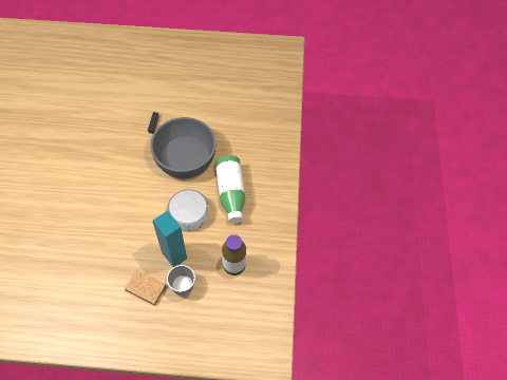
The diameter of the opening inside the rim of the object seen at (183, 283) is 2.0 inches.
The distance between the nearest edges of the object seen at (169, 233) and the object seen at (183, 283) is 0.6 inches.
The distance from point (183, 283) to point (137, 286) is 3.5 inches.
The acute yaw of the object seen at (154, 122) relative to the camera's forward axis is 6°.
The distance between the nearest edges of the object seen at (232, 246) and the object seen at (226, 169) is 2.5 inches.
